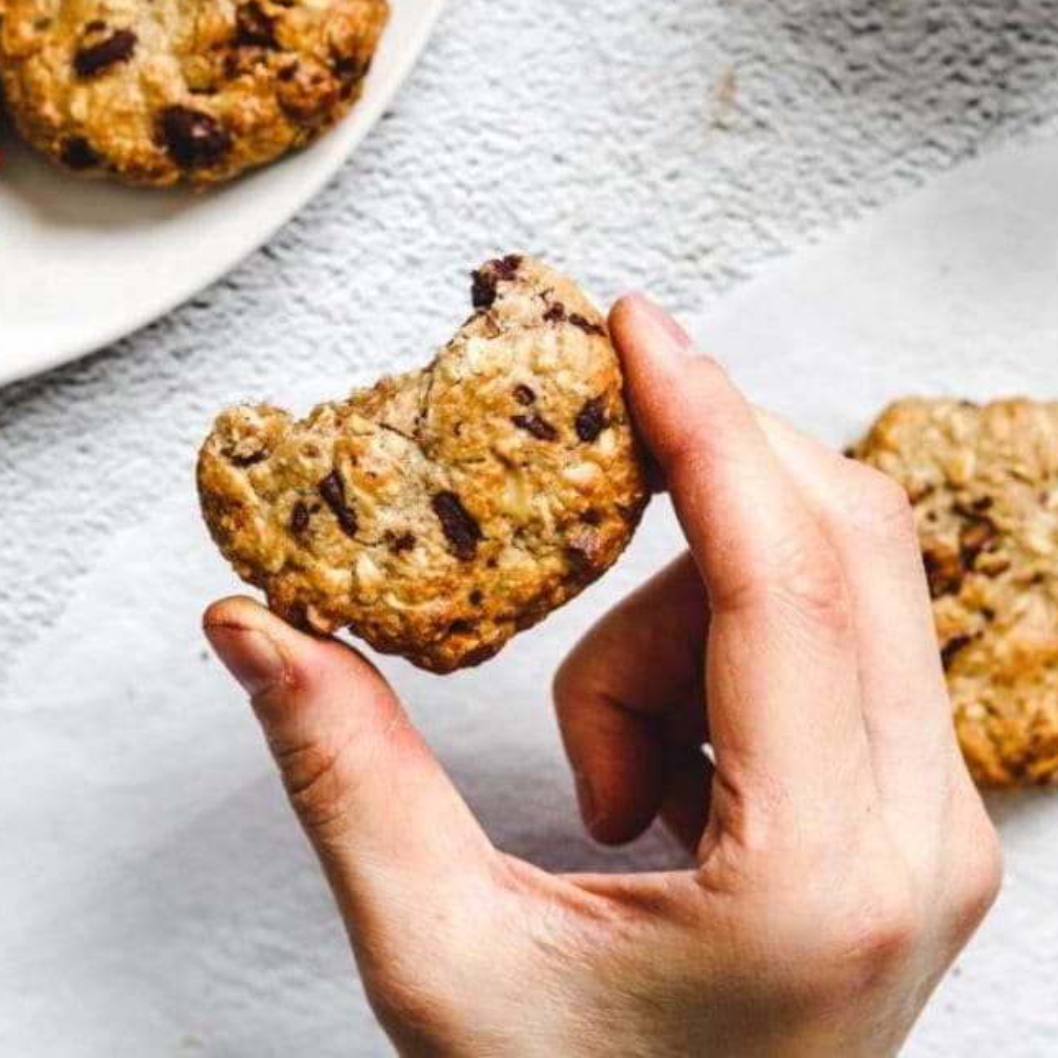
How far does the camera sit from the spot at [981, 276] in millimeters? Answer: Close to 513 millimeters.
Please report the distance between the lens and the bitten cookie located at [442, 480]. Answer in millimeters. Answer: The depth is 402 millimeters.
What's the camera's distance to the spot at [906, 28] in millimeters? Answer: It's 510 millimeters away.
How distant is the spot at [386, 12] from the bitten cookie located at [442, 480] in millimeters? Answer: Best guess: 108 millimeters.
